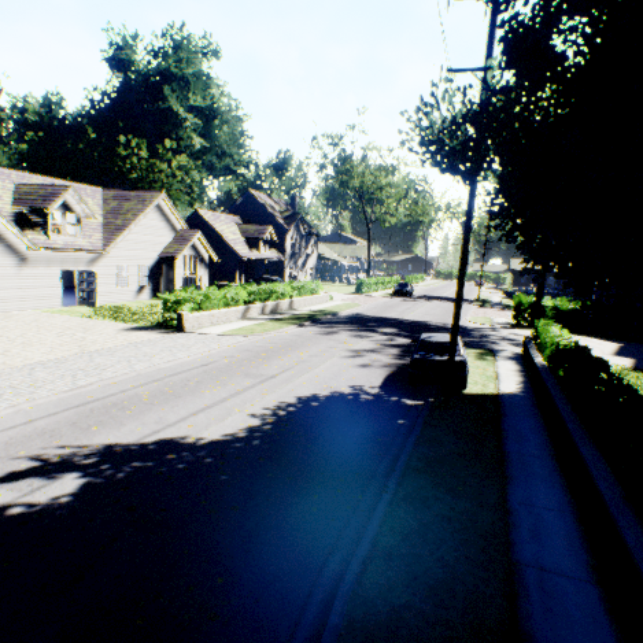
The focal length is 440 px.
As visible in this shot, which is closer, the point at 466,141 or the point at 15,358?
the point at 466,141

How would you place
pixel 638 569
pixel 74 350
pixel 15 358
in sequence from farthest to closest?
1. pixel 74 350
2. pixel 15 358
3. pixel 638 569

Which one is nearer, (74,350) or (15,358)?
(15,358)

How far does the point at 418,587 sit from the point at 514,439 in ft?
20.1

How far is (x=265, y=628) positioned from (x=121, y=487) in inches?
156

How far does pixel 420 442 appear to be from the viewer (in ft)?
32.4

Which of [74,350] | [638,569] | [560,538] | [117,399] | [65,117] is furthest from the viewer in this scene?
[65,117]

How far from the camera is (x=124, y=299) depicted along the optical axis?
1228 inches

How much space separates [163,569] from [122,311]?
23.2m

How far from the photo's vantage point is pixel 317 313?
1240 inches

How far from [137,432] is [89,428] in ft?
3.52

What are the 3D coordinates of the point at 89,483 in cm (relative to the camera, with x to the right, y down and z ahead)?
(-395, 279, 764)

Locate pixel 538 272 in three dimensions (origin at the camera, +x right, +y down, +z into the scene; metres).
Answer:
(5.70, -1.28, 11.27)

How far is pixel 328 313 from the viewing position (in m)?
31.9

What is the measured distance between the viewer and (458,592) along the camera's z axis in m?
5.27

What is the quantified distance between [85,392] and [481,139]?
12.0 m

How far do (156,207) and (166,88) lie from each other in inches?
1575

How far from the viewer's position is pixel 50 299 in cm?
2612

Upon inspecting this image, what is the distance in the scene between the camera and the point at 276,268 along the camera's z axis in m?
54.8

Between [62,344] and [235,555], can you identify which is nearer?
[235,555]

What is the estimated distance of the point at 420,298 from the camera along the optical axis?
175 feet

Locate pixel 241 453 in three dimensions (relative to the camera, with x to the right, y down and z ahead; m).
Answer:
(-1.62, 2.74, 9.07)

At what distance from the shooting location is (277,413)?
11466 millimetres
